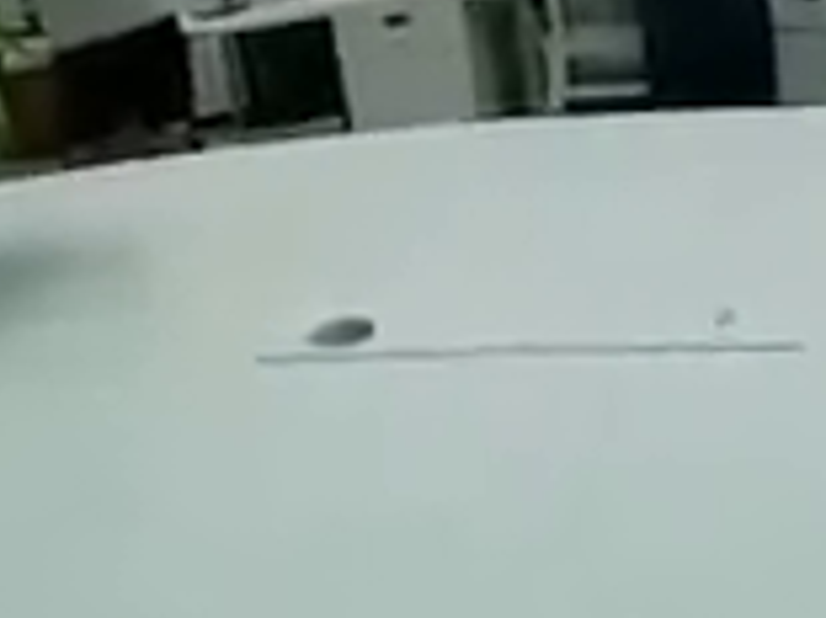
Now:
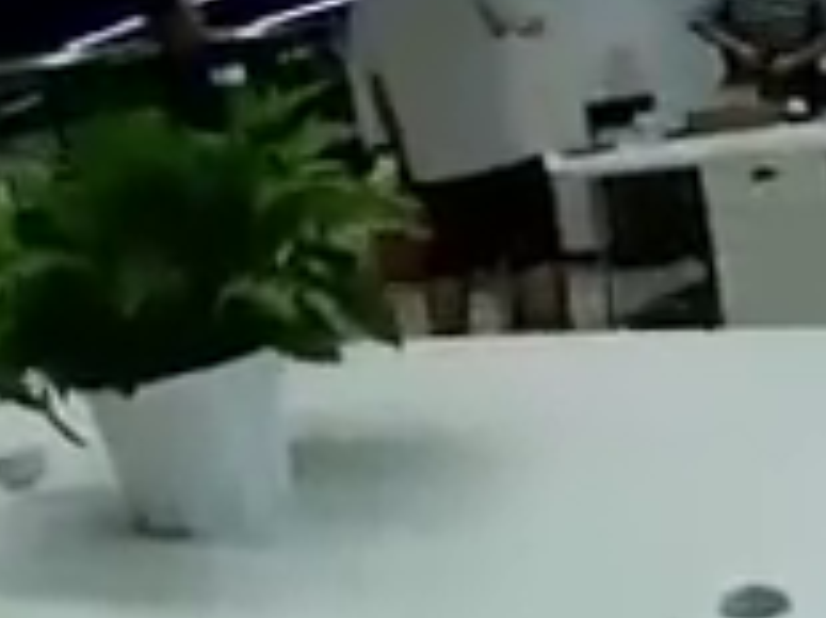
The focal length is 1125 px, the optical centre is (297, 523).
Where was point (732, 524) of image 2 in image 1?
[335, 278]
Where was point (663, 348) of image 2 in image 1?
[279, 154]
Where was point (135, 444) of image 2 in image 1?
out of view
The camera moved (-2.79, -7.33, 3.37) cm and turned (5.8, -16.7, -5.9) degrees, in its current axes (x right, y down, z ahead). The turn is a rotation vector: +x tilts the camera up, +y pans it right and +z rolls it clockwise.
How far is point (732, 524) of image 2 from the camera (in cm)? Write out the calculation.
Same point in image 1: (335, 278)
Lens distortion: too large to triangulate
Depth by eye: about 65.8 cm
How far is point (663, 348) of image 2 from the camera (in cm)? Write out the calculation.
Same point in image 1: (279, 154)
Lens distortion: too large to triangulate
Depth by eye: about 107.0 cm
